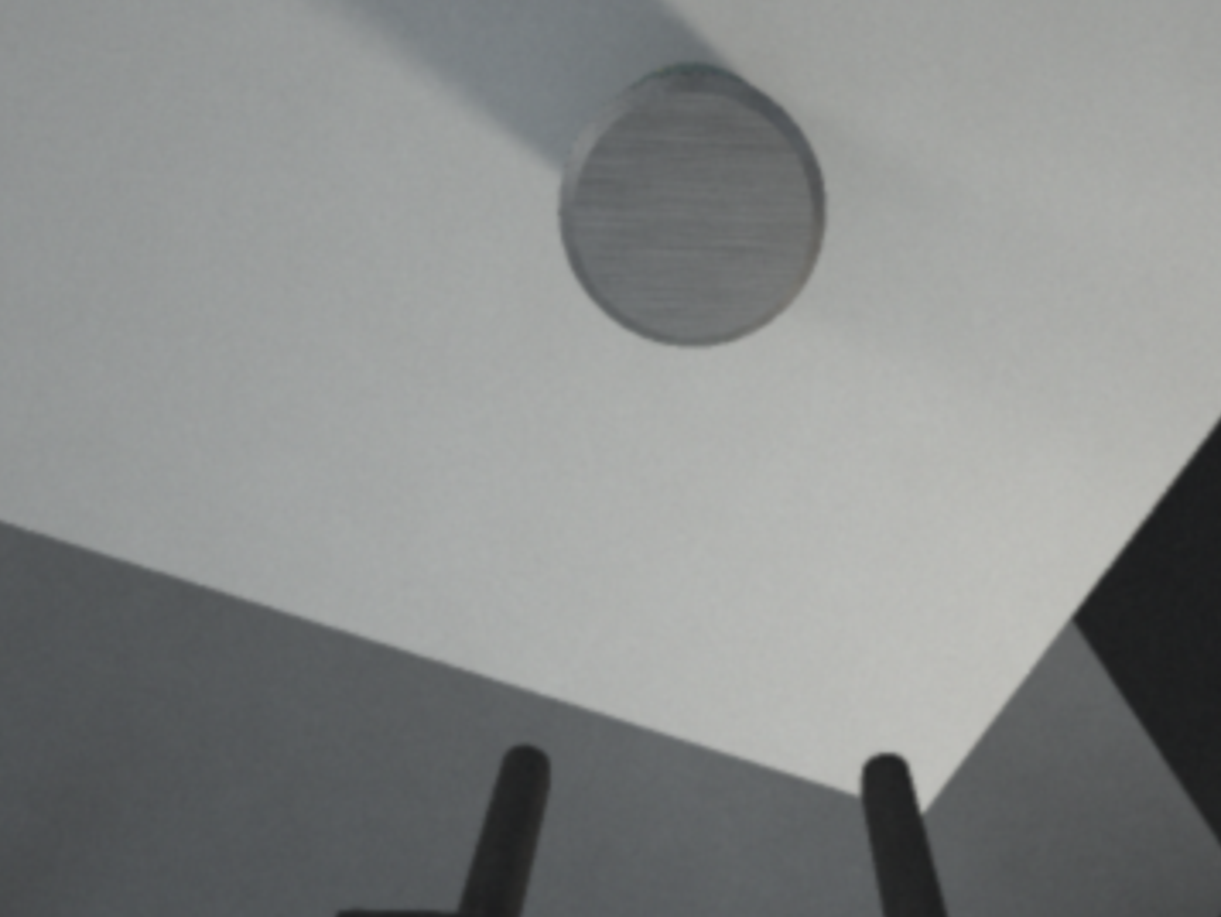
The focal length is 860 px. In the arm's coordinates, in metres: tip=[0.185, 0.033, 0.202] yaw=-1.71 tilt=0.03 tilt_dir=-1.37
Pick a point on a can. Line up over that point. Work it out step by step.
Can: pixel (692, 207)
Spot straight below the gripper: (697, 326)
Offset right in the image: about -0.002 m
Offset up in the image: about 0.067 m
Image right, in the arm's axes = (cos(yaw), sin(yaw)) = (cos(-1.71), sin(-1.71)) = (-0.139, -0.990)
Image up, in the arm's axes = (-sin(yaw), cos(yaw)) = (0.990, -0.139)
Move = offset right * image right + offset up * image up = -0.002 * (-0.139, -0.990) + 0.067 * (0.990, -0.139) = (0.067, -0.007) m
Target = tip + move = (0.185, 0.033) + (0.067, -0.007) = (0.252, 0.026) m
Length of the move = sqrt(0.067^2 + (-0.007)^2) = 0.067 m
Lined up before moving (within 0.02 m)? 0.067 >= 0.02, so no
